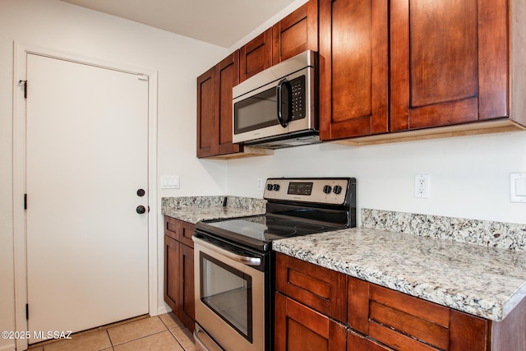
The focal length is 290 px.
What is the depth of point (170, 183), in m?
2.604
